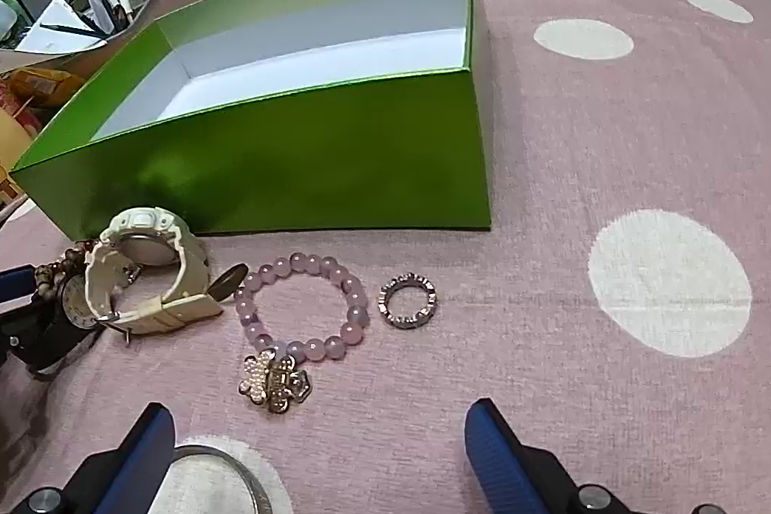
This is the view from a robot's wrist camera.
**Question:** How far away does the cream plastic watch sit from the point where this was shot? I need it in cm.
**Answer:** 20.5

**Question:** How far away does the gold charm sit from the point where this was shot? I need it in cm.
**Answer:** 15.8

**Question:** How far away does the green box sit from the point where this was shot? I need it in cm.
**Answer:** 14.6

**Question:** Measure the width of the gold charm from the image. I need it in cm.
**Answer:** 2.6

